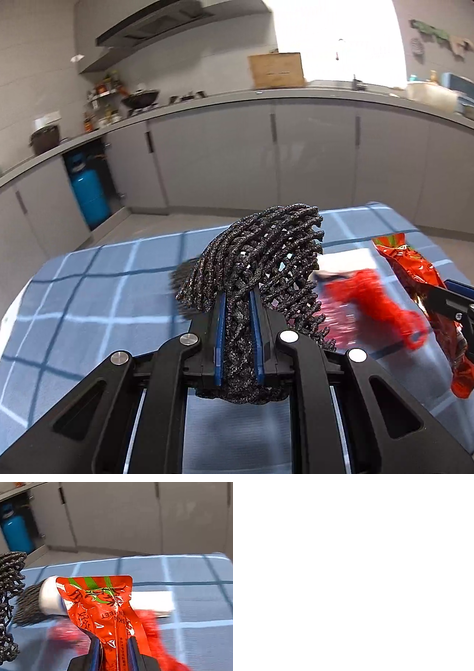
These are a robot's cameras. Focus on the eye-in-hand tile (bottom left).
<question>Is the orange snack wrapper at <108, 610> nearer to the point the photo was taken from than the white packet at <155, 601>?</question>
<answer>yep</answer>
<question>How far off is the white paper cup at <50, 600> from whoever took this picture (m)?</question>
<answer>0.286 m</answer>
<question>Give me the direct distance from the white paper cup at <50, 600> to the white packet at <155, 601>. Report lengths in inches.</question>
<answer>6.8 in</answer>
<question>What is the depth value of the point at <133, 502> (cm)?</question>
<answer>118.3 cm</answer>
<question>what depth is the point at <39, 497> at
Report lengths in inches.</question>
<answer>62.4 in</answer>
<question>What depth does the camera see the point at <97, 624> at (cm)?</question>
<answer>12.7 cm</answer>
